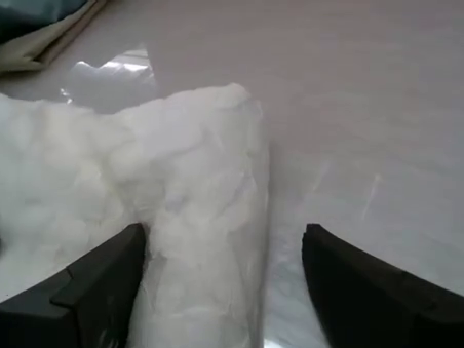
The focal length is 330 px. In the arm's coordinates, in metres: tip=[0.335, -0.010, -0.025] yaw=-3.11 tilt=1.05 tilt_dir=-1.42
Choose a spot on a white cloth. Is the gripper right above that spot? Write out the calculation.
White cloth: at (62, 170)
Spot straight below the gripper: (224, 241)
Offset right in the picture ≈ -0.055 m
Offset up in the picture ≈ 0.025 m
Picture right, in the arm's axes = (cos(yaw), sin(yaw)) = (cos(-3.11), sin(-3.11)) = (-1.000, -0.032)
Picture up, in the arm's axes = (-sin(yaw), cos(yaw)) = (0.032, -1.000)
Move = offset right × picture right + offset up × picture up = -0.055 × (-1.000, -0.032) + 0.025 × (0.032, -1.000) = (0.056, -0.023) m
Goal = tip + move = (0.335, -0.010) + (0.056, -0.023) = (0.391, -0.033) m
Length of the move = √(0.056² + (-0.023)²) = 0.061 m
Lined up (within 0.02 m)? 0.061 ≥ 0.02, so no
